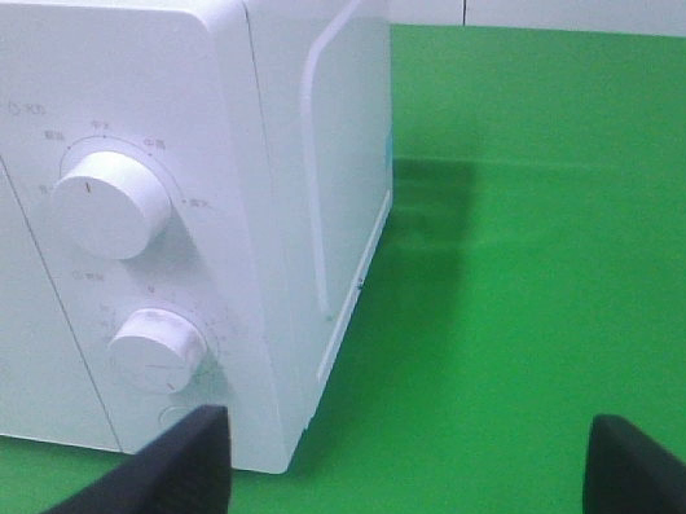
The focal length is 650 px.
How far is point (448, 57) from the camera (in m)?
0.885
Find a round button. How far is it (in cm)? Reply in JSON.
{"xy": [110, 203], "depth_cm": 23.1}
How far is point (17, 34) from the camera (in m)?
0.212
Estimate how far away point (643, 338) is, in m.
0.450
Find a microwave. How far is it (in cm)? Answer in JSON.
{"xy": [197, 145], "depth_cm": 23.0}
